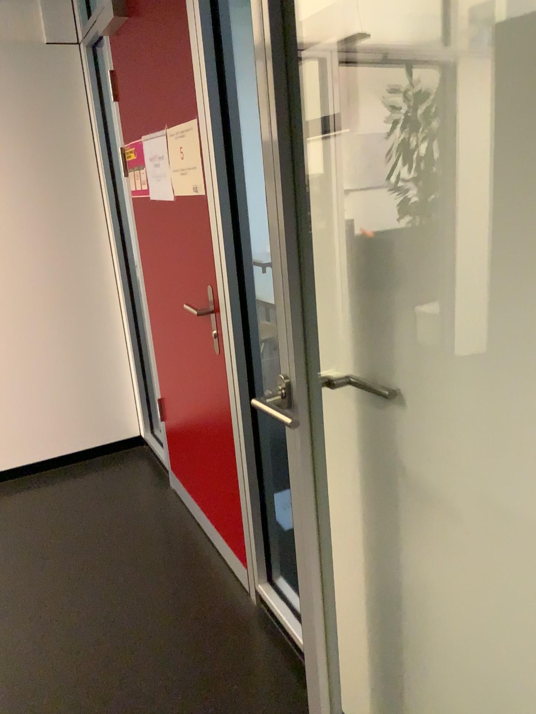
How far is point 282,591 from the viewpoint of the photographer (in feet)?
6.44

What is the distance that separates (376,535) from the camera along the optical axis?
125cm

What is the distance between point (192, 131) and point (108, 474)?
6.62 feet

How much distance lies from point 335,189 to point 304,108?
16cm

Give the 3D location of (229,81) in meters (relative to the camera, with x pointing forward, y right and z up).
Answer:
(1.65, -0.10, 0.74)

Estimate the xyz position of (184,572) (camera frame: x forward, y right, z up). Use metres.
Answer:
(2.30, -0.32, -0.86)

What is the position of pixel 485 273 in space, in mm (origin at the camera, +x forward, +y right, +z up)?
(834, 307, 106)

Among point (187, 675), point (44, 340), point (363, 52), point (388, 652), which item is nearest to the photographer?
point (363, 52)

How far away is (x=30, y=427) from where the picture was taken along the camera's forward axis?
3.15 m

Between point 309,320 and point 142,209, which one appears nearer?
point 309,320

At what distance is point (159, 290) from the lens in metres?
2.42

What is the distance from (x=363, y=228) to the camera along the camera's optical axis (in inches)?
42.4

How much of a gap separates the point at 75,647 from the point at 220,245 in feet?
4.58

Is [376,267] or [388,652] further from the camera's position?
[388,652]

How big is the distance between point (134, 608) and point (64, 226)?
1878 millimetres

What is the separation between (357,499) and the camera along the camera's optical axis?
49.9 inches

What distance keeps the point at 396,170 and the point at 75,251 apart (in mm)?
2437

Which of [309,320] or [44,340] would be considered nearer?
[309,320]

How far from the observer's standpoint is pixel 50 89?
287 centimetres

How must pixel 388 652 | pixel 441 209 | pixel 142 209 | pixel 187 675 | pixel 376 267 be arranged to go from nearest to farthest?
pixel 441 209, pixel 376 267, pixel 388 652, pixel 187 675, pixel 142 209

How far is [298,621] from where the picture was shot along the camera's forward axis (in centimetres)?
161

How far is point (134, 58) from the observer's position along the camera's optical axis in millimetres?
2139

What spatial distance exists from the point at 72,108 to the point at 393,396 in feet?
8.28
